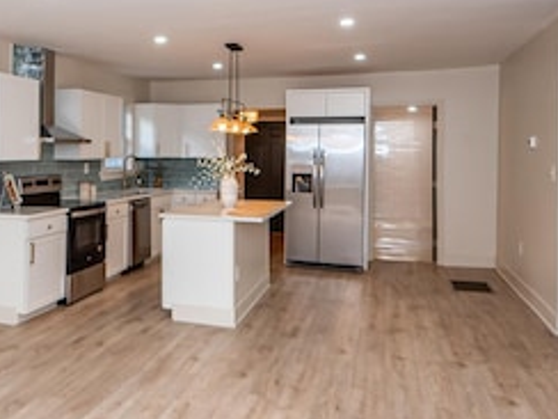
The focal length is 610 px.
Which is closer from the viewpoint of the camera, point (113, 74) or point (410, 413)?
point (410, 413)

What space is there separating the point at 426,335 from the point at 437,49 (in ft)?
9.49

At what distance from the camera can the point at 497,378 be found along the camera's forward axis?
4.11 metres

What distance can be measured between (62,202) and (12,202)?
3.20ft

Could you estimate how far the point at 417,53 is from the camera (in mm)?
6575

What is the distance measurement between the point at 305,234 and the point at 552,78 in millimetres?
3336

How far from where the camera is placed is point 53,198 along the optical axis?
5.93m

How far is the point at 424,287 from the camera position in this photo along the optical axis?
6.72 metres

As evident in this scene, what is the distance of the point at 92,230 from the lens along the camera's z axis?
5.81m

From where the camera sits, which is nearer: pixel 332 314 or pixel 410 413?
pixel 410 413

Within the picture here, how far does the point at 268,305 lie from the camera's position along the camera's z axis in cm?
576

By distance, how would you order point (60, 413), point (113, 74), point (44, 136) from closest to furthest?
1. point (60, 413)
2. point (44, 136)
3. point (113, 74)

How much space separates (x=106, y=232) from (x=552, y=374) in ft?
13.3

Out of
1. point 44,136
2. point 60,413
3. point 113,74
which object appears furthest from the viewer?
point 113,74

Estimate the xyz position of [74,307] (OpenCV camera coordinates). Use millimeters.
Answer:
(-1871, 884, 5320)

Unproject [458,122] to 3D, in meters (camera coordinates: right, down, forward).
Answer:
(2.05, -1.06, 7.79)

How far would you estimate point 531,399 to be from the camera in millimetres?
3804

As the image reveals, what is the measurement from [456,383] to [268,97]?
16.9 feet

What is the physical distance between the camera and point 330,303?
234 inches

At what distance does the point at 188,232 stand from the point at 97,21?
1841mm

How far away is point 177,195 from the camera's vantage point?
8.18m

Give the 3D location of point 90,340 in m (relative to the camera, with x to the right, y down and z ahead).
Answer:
(-1.44, 0.98, 4.46)
